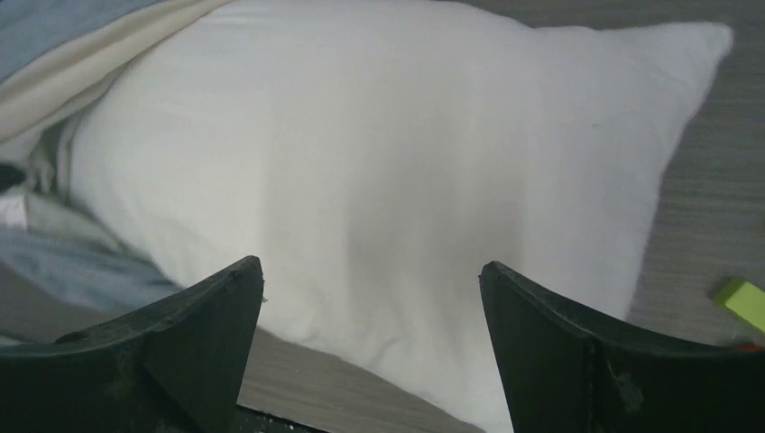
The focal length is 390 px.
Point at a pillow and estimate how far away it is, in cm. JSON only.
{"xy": [379, 162], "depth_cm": 23.8}
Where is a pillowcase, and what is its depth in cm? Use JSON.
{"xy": [62, 27], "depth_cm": 26.9}
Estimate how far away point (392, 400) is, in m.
0.413
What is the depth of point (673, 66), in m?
0.227
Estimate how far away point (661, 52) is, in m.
0.227
